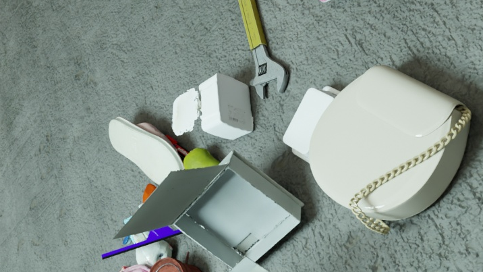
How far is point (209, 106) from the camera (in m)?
1.16
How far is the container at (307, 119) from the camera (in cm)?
104.6
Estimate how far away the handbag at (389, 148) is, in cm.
91.7
